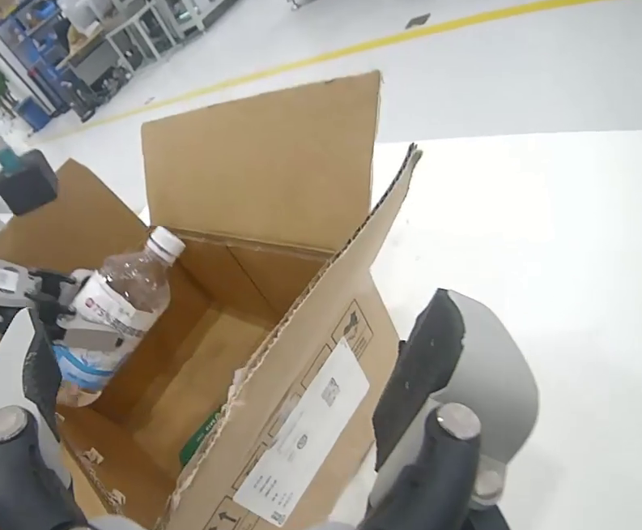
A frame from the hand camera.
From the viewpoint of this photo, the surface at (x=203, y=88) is 323.6 cm away.
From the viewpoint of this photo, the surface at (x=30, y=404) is 7.3 cm away.
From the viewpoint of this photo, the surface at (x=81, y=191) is 34.5 cm away.
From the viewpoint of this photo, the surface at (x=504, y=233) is 46.0 cm away.
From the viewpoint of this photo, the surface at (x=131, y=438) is 40.6 cm away.
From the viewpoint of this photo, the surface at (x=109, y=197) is 36.8 cm away.
